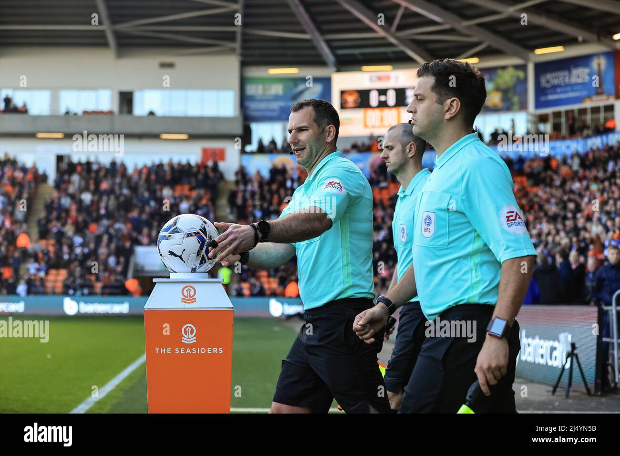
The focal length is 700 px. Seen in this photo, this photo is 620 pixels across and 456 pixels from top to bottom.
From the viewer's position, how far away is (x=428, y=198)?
332 centimetres

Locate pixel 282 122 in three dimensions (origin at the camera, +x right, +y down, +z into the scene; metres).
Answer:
(-1.46, -5.51, 36.66)

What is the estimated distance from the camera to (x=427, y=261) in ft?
10.8

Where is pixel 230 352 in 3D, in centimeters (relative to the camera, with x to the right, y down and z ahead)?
(-40, 62, 350)

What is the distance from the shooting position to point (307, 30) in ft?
108

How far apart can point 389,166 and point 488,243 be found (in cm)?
253

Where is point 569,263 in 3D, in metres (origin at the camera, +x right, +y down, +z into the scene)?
(4.49, 0.61, 12.13)

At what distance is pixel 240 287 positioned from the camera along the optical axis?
80.8 feet

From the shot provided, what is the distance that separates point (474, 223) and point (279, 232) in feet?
2.99

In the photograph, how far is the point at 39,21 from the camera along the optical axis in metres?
33.1

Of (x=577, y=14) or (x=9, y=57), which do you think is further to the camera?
(x=9, y=57)

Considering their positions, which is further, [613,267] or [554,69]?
[554,69]

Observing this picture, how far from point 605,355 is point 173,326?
772 cm

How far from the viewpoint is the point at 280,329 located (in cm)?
1809

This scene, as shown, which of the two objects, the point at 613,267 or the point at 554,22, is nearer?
the point at 613,267

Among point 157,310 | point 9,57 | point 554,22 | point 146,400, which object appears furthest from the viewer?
point 9,57

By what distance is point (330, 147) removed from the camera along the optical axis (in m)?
4.09

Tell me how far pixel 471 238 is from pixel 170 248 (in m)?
1.55

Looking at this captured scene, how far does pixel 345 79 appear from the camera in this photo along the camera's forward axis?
33.4m

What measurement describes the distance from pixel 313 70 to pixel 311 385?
1373 inches

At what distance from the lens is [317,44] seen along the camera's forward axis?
113ft

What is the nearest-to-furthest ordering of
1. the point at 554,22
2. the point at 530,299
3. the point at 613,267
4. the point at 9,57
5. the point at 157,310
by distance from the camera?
the point at 157,310 → the point at 613,267 → the point at 530,299 → the point at 554,22 → the point at 9,57

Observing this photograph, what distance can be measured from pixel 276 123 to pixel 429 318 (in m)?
34.0
